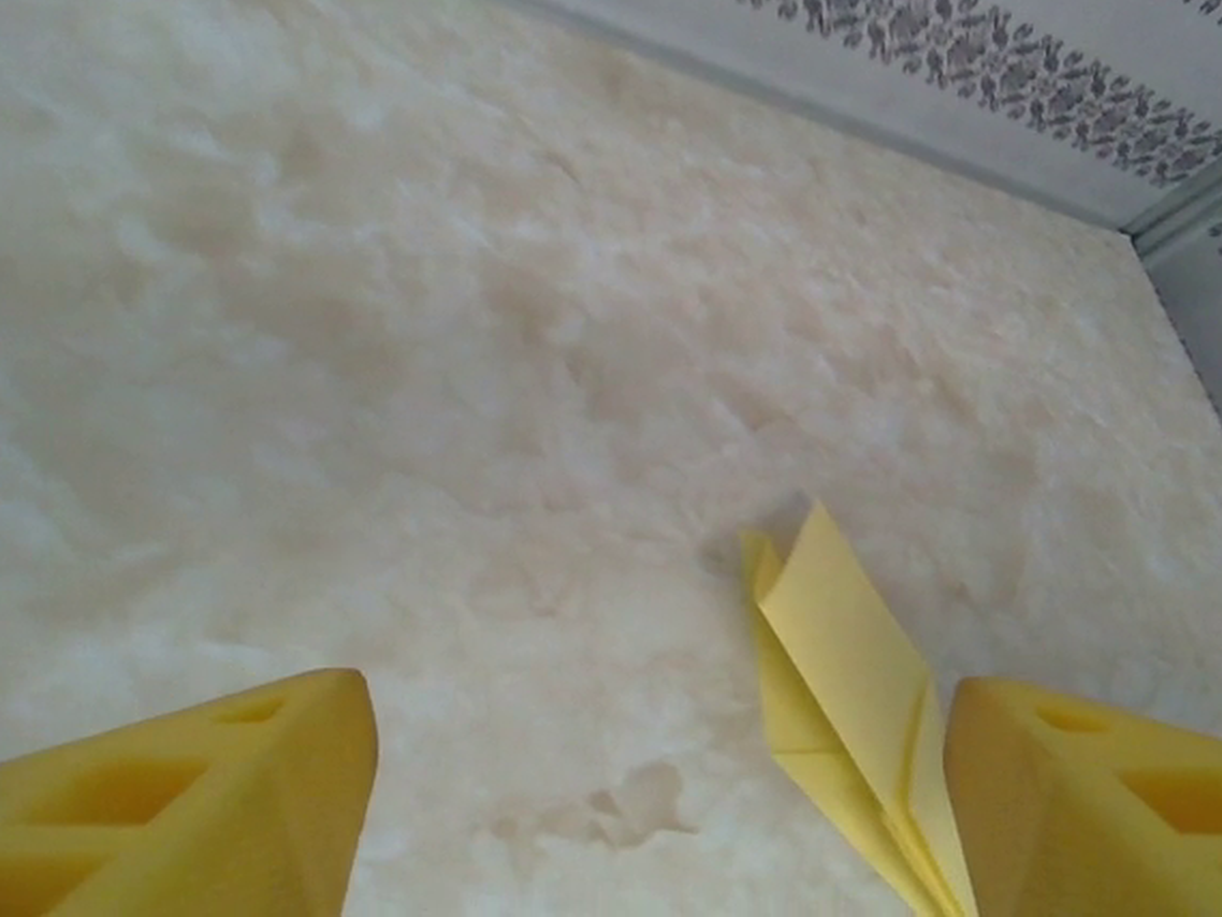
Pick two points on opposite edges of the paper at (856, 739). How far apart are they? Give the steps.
Physical size ≈ 15.4 cm
Opposite edges: (814, 508), (881, 876)
Size in pixels = sqrt((881 - 814)^2 + (876 - 508)^2) = 374 px
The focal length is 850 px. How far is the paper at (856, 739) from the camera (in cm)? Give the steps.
Distance from the camera = focal length * physical size / size in pixels = 850 * 15.4 / 374 = 35.0 cm
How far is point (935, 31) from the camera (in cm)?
60.7
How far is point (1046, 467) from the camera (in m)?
0.540
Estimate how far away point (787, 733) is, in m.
0.350
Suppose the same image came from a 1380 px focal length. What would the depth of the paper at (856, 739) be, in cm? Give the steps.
Distance from the camera = focal length * physical size / size in pixels = 1380 * 15.4 / 374 = 56.8 cm
